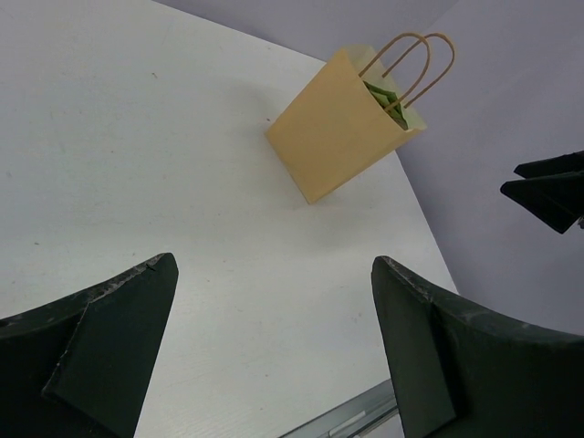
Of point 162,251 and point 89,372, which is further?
point 162,251

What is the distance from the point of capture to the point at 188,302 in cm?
42.9

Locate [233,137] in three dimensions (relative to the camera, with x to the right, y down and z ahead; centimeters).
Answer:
(-8.5, -13.9, 58.4)

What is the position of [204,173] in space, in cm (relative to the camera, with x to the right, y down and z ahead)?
(-11.7, -7.1, 52.2)

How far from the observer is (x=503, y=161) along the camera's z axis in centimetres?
75.8

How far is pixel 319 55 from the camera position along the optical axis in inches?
33.89

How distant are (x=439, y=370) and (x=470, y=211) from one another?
2.724ft

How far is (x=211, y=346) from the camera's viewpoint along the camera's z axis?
1.386 feet

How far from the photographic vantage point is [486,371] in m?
0.064

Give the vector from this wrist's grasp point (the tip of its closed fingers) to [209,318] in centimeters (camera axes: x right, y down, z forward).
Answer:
(-8.7, 10.0, 28.6)

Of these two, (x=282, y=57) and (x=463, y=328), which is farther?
(x=282, y=57)

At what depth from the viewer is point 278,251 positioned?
0.542m

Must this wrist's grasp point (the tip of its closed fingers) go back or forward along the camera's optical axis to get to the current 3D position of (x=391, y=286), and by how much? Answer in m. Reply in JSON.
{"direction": "back", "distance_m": 0.029}

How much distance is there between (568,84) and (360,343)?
0.623m

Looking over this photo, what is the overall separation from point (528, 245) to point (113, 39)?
0.846 meters

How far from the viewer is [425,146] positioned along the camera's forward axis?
89.1 cm

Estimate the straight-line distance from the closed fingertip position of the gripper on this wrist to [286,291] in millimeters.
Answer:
378

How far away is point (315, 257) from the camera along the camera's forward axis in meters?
0.580

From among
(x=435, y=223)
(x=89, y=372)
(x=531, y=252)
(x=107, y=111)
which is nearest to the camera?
(x=89, y=372)

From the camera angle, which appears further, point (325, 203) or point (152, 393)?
point (325, 203)

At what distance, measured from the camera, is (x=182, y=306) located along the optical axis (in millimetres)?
423

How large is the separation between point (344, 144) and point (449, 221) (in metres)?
0.455

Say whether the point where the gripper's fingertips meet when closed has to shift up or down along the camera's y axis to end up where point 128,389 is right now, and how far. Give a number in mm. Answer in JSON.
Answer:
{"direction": "down", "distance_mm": 33}

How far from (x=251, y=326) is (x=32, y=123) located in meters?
0.355

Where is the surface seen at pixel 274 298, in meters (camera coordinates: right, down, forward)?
(-0.015, 0.107, 0.501)

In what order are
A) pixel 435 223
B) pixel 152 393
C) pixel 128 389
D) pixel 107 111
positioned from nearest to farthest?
1. pixel 128 389
2. pixel 152 393
3. pixel 107 111
4. pixel 435 223

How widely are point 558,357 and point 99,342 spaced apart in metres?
0.095
